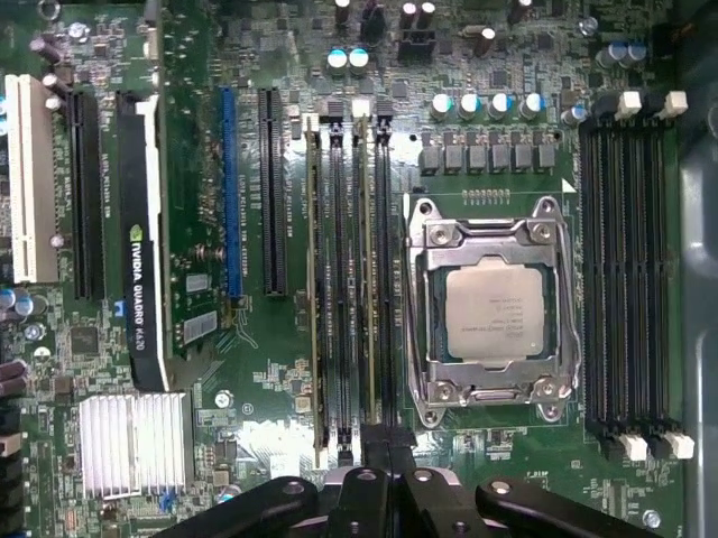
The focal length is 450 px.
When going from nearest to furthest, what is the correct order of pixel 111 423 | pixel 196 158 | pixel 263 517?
pixel 263 517 → pixel 196 158 → pixel 111 423

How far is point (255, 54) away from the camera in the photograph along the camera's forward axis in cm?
19.8

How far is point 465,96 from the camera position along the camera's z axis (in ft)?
0.634

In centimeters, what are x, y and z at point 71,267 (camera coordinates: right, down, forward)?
(-12.8, -0.4, 19.7)

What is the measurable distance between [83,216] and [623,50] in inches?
9.71

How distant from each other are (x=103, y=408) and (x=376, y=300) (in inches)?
4.96

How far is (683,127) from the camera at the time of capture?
0.661 ft

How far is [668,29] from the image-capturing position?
0.667 ft

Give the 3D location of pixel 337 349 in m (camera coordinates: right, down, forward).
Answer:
(-0.009, 0.033, 0.198)

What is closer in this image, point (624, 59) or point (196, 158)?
point (196, 158)

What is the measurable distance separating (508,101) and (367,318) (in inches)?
4.48

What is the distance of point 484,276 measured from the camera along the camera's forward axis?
0.195 metres

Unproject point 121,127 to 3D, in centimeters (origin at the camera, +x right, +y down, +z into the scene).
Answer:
(-6.8, -4.3, 12.8)

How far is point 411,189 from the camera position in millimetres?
201

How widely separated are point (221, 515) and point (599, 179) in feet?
0.651

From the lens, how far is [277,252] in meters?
0.196

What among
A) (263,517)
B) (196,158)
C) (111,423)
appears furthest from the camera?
(111,423)

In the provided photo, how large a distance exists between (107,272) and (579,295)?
0.214 m

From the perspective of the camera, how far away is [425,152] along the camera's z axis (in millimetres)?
194

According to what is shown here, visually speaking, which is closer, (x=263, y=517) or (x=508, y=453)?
(x=263, y=517)

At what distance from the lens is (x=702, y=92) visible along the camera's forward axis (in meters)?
0.193

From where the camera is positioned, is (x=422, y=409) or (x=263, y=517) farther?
(x=422, y=409)

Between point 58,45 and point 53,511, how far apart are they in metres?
0.209
